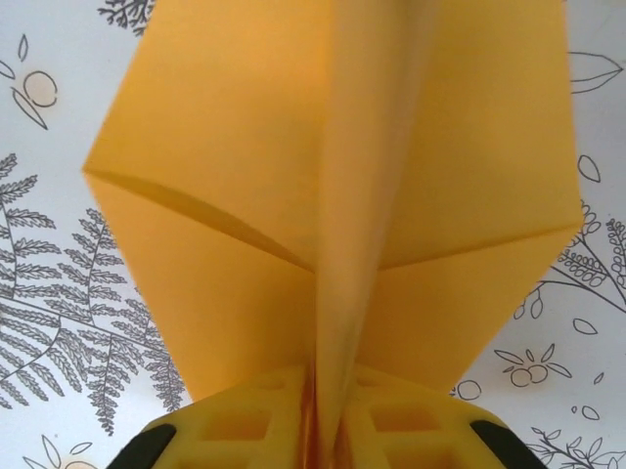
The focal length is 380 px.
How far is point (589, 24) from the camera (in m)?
0.075
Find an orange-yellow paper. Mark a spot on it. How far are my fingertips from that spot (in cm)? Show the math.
Where the fingertips would meet: at (320, 379), depth: about 9.3 cm
Orange-yellow paper: at (334, 183), depth: about 8.2 cm
Forward = object depth - fingertip depth = 8.2 - 9.3 = -1.1 cm
Right of the fingertips: about 0.3 cm
Down from the fingertips: about -4.7 cm
Straight-line distance = sqrt(forward^2 + right^2 + down^2) = sqrt((-1.1)^2 + 0.3^2 + (-4.7)^2) = 4.8 cm
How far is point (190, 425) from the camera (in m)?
0.062
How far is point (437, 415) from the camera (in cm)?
6.5
